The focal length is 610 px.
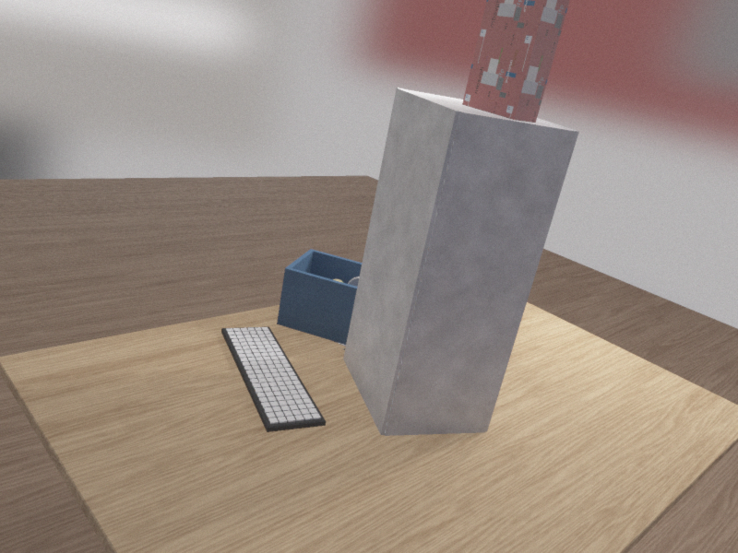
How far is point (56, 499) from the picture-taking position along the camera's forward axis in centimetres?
210.8

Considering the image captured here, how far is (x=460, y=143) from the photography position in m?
1.10

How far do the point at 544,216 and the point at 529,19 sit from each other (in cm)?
36.6

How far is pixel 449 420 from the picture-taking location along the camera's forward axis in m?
1.36

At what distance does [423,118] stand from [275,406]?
678 mm

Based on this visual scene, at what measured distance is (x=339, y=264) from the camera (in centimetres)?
181.3

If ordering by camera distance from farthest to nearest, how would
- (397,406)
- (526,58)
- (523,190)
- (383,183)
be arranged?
1. (383,183)
2. (397,406)
3. (523,190)
4. (526,58)

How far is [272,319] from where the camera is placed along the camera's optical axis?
1.74m

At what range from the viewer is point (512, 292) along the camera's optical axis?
127.2cm

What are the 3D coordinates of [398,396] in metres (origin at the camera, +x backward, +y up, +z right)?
(-1.294, -0.254, 0.061)

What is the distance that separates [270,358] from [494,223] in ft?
2.14

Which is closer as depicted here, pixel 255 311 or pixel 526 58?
pixel 526 58

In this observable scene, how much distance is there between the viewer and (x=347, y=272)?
5.955ft

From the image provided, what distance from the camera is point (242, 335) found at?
1.58 m

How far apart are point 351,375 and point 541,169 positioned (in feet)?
2.27

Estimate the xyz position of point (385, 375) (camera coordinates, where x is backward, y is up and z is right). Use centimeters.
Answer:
(-132.2, -21.4, 3.5)
